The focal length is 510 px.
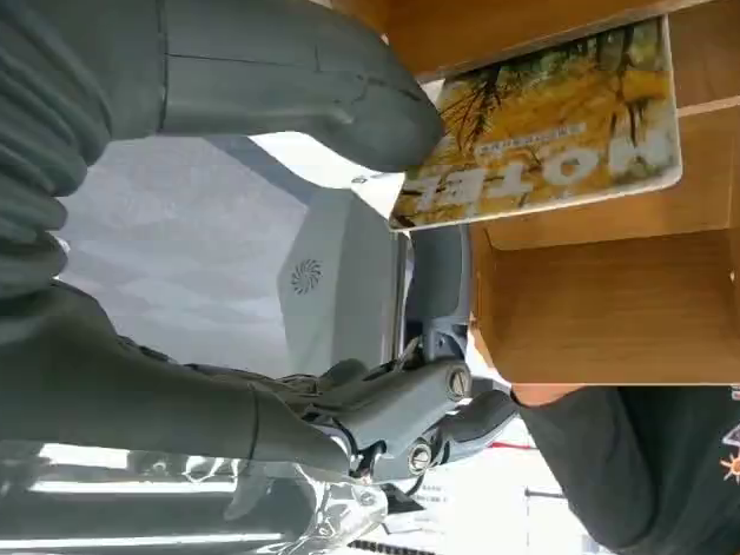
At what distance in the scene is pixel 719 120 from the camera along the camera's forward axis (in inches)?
6.25

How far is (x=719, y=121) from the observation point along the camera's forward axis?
15.9 centimetres

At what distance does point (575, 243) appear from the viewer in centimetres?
22.3

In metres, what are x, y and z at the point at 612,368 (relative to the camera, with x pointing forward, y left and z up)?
(0.191, -0.095, -0.035)

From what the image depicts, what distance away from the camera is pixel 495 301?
0.747 ft

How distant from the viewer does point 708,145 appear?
167 mm

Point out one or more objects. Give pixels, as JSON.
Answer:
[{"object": "yellow card", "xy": [550, 126]}]

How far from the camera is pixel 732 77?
110 millimetres

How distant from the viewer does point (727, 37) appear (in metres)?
0.11

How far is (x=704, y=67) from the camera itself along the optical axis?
114 mm
